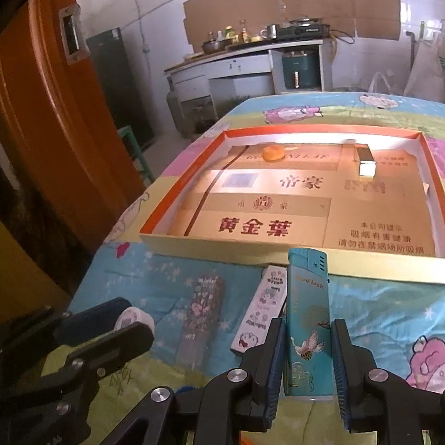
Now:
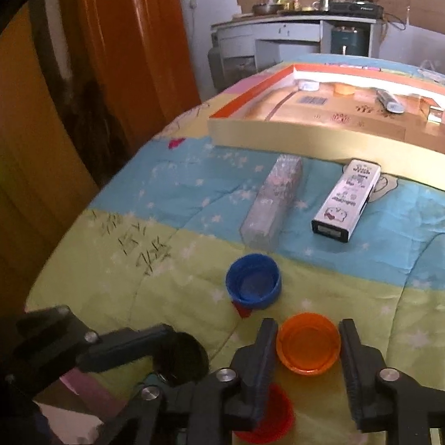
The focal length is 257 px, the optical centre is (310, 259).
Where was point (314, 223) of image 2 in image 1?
[232, 350]
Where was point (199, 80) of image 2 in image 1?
[162, 123]
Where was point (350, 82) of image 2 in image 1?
[281, 141]
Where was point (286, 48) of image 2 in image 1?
[240, 82]
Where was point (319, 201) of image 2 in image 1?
[238, 320]
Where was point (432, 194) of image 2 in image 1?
[352, 288]
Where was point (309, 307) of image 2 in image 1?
hidden
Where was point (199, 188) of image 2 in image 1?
[143, 309]
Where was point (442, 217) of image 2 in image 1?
[360, 317]
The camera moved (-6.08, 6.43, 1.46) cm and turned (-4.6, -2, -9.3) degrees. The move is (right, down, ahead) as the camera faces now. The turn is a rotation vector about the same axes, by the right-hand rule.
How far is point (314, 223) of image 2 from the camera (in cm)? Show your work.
Same point in image 1: (232, 350)
Lens distortion: too large to triangulate
Depth by eye ~ 16.2 cm
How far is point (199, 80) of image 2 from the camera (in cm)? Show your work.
Same point in image 1: (162, 123)
Lens distortion: too large to triangulate
Depth by eye ~ 208.4 cm
